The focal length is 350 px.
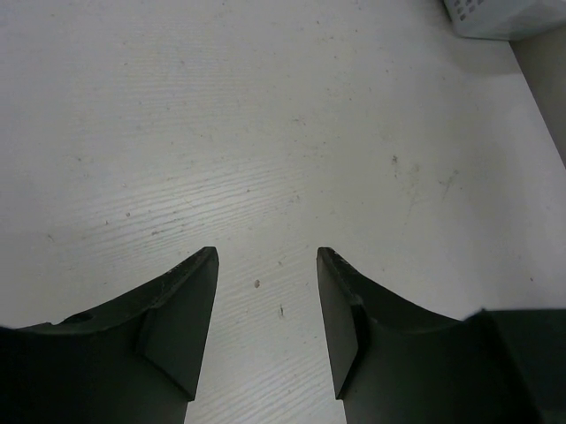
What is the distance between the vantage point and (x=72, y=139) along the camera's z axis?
213mm

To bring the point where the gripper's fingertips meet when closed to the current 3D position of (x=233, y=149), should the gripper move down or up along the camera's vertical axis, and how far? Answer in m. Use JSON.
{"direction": "up", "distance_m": 0.068}

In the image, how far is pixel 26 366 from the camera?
4.5 centimetres

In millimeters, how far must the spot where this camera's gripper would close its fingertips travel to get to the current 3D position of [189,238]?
99

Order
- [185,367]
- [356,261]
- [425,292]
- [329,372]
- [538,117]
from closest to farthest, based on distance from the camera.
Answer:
1. [185,367]
2. [329,372]
3. [356,261]
4. [425,292]
5. [538,117]

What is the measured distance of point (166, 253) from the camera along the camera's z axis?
0.732ft

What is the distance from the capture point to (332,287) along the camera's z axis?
113mm

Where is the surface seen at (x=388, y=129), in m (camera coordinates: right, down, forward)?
(0.117, -0.091, 0.358)

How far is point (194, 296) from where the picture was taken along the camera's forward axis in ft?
0.381

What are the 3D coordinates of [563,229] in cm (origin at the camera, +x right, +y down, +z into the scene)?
(41.0, 1.8, 48.7)

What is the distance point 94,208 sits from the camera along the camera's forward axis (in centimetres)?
21.0

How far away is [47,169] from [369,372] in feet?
0.698

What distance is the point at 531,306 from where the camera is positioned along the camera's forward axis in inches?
15.83

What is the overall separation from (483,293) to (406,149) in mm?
175

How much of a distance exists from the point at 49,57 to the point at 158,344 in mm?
223

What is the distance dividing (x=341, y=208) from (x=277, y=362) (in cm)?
13.8

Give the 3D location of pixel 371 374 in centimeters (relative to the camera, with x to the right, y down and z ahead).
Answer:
(1.9, 3.1, 6.8)

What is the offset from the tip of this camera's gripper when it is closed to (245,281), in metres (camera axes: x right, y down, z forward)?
(-0.017, 0.029, 0.094)

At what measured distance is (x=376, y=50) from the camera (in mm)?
382

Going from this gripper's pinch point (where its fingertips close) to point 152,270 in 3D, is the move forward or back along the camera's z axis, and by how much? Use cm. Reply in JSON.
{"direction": "forward", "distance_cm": 6.7}

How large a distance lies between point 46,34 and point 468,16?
1.603 feet

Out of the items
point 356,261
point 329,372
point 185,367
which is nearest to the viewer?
point 185,367

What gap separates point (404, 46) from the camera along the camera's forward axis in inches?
16.13

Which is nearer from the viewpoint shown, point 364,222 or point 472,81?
point 364,222

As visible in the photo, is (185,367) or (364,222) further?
(364,222)

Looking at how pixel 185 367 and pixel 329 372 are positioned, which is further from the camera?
pixel 329 372

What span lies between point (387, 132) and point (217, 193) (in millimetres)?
203
